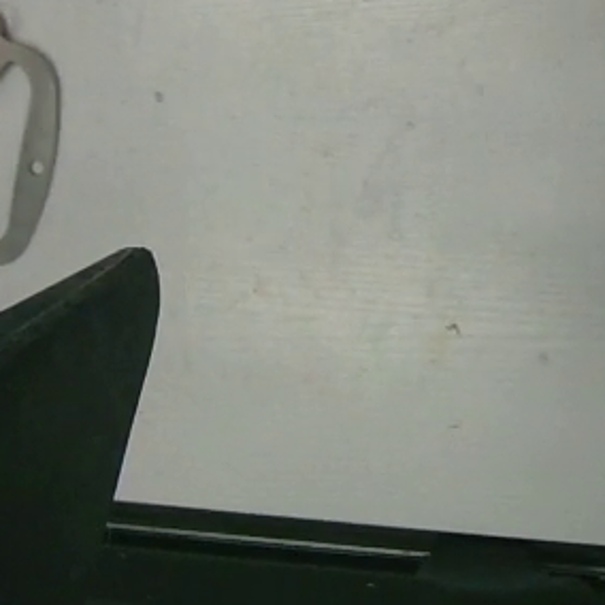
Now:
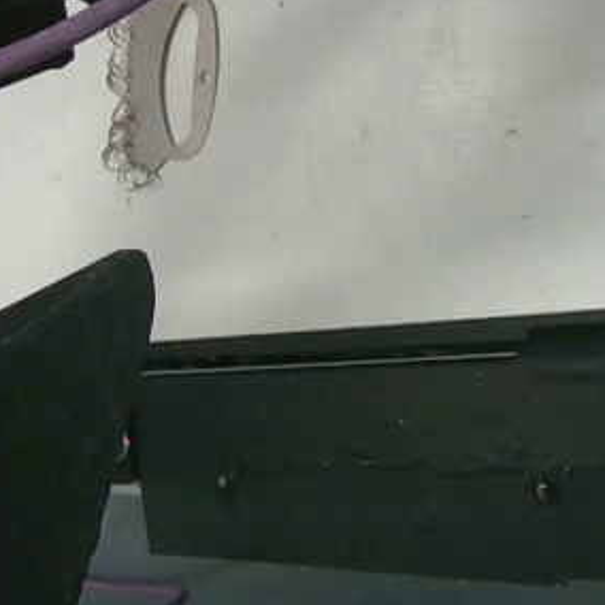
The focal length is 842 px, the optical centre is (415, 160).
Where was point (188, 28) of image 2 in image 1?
[15, 98]
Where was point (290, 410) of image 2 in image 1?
[120, 591]
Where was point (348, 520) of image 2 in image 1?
out of view
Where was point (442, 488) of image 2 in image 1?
out of view
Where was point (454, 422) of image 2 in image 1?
out of view
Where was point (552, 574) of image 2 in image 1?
out of view
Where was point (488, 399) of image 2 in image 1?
out of view
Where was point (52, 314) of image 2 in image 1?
on the gripper
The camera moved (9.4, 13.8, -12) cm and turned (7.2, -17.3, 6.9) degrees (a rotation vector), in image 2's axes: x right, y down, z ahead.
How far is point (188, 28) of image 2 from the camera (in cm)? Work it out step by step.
Match in image 1: (15, 98)
Lens distortion: small
With the camera's turn undone = (15, 98) rotated by (-7.2, 17.3, -6.9) degrees = (296, 235)
Disparity in y = 235 - 28 = 207 px
Pixels from centre = 235 - 160 = 75 px
Depth = (focal length × move down - pixels from centre × move ahead) / disparity = (842 × 13.8 - 75 × (-12)) / 207 = (11619.6 - (-900)) / 207 = 12519.6 / 207 = 60.5 cm
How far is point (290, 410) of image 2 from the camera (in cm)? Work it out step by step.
Match in image 1: (120, 591)
Lens distortion: small
With the camera's turn undone = (120, 591) rotated by (-7.2, 17.3, -6.9) degrees = (434, 727)
Disparity in y = 727 - 410 = 317 px
Pixels from centre = 727 - 160 = 567 px
Depth = (focal length × move down - pixels from centre × move ahead) / disparity = (842 × 13.8 - 567 × (-12)) / 317 = (11619.6 - (-6804)) / 317 = 18423.6 / 317 = 58.1 cm
